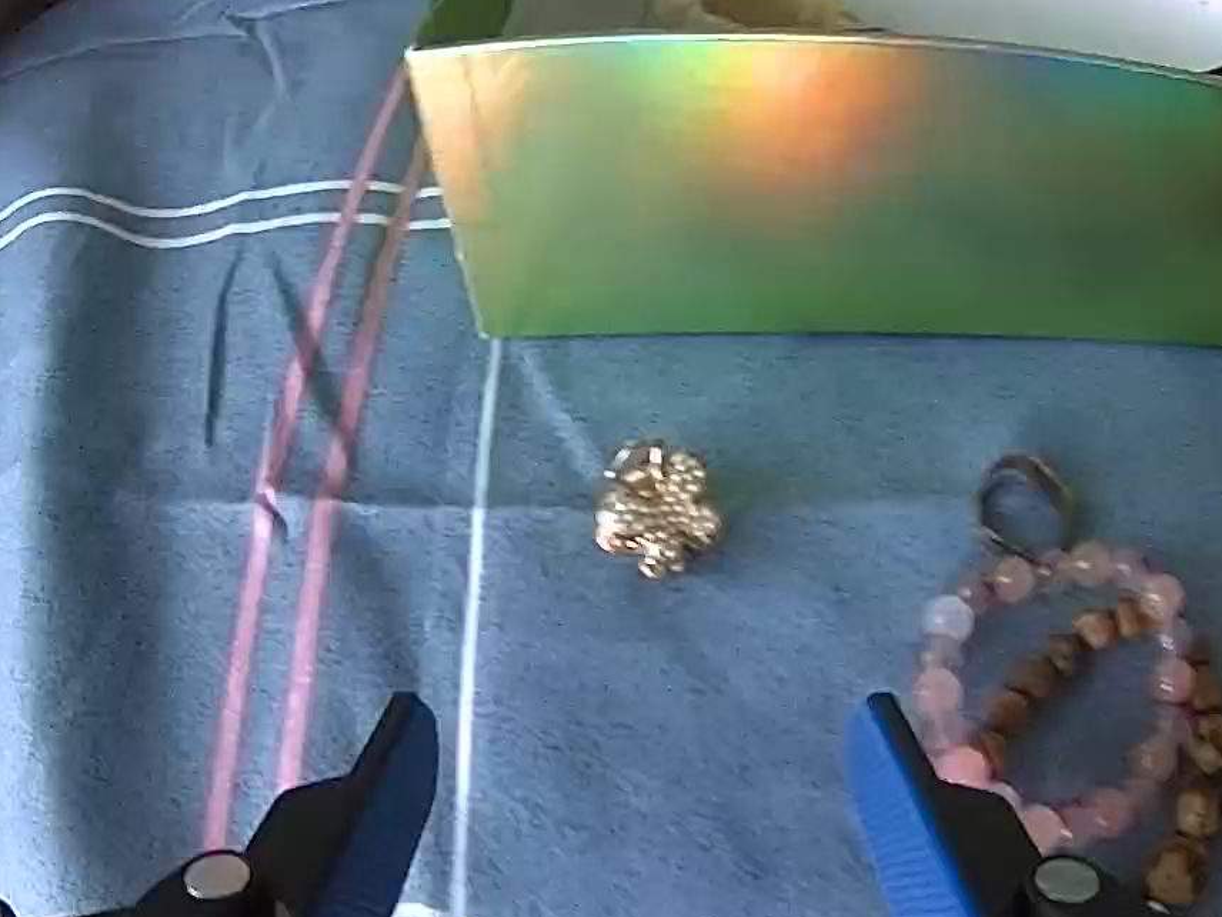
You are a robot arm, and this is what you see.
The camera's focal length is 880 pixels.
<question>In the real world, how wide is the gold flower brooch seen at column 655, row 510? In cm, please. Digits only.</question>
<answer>2.3</answer>
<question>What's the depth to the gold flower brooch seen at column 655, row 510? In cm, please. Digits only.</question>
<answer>15.0</answer>
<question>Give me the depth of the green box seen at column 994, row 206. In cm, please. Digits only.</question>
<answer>14.8</answer>
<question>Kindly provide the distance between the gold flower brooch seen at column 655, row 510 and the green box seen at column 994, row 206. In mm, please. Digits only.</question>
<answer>84</answer>
